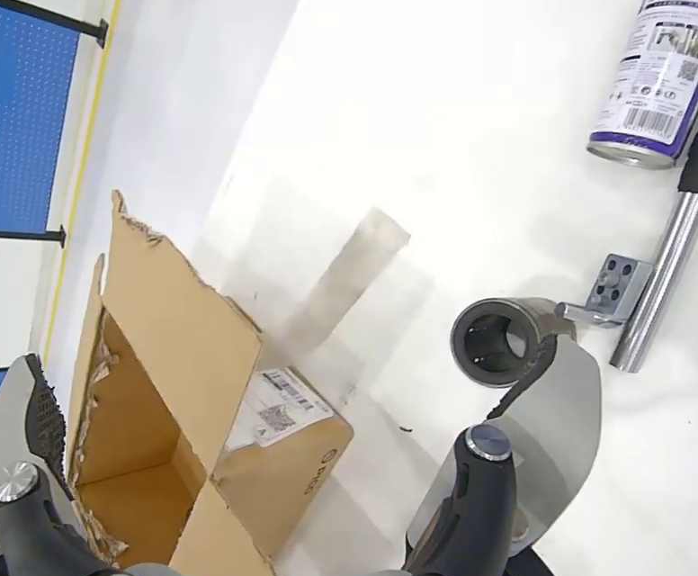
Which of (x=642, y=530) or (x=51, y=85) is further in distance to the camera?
(x=51, y=85)

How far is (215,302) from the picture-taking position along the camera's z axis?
268 mm

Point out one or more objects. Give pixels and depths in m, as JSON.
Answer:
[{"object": "cylinder", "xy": [498, 338], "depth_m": 0.274}, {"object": "blue spray can", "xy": [666, 60], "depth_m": 0.225}]

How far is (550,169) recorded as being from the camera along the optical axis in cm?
30.0

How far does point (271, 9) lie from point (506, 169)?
1.486 meters

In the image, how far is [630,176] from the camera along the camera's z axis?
0.271m

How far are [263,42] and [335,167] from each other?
133.8 centimetres

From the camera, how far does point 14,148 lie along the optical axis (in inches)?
95.06

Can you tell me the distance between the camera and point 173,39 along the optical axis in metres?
1.884

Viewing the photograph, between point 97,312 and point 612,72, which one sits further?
point 97,312

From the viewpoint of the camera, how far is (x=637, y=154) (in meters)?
0.242

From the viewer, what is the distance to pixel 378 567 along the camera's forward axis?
0.379 m

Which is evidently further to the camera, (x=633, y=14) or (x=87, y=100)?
(x=87, y=100)

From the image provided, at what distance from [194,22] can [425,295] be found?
194.0 centimetres

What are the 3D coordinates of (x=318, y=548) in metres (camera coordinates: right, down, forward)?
(-0.035, 0.272, 0.429)

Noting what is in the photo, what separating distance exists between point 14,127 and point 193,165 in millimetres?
1524

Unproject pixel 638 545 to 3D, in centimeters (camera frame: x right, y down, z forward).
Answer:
(17.3, 15.4, 26.1)

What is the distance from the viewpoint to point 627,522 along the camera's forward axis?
0.869ft
